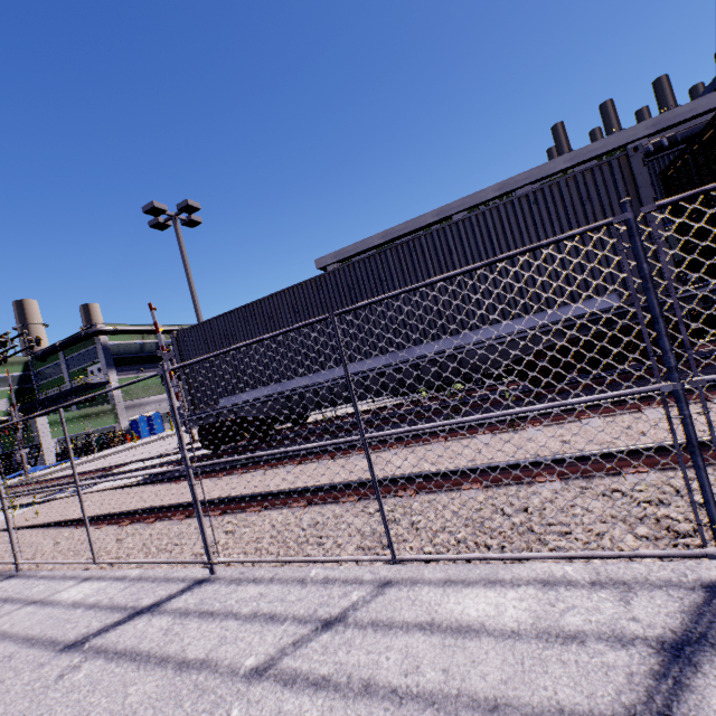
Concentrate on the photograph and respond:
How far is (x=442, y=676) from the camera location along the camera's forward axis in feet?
6.30

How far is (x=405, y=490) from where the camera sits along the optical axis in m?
3.99

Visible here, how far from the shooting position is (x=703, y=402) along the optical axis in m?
2.07

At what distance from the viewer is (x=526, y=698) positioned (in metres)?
1.69

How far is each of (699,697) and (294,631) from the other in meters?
2.23

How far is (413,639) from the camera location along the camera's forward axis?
7.28ft

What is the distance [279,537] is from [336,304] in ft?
19.7

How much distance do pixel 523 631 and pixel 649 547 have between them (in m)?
1.09

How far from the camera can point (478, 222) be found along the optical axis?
7.50m

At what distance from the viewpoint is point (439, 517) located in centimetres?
342

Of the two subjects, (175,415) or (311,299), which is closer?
(175,415)

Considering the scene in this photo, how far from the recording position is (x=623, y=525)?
2633mm

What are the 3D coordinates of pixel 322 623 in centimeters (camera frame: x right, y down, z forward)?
(-25, 191, 257)

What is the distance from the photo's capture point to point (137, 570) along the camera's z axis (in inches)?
173

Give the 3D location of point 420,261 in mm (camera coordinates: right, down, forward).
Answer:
(1397, -2177, 8055)

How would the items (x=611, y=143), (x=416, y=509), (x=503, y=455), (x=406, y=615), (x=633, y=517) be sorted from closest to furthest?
(x=406, y=615)
(x=633, y=517)
(x=416, y=509)
(x=503, y=455)
(x=611, y=143)

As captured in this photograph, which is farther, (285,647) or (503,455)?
(503,455)

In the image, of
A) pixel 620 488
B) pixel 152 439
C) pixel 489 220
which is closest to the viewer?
pixel 620 488

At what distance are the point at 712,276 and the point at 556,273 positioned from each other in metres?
3.30

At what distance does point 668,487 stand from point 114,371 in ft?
174

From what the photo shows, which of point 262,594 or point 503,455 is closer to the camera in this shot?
point 262,594

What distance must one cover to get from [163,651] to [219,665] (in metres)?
0.63

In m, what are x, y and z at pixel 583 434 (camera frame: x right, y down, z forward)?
(2.89, 0.98, 4.59)
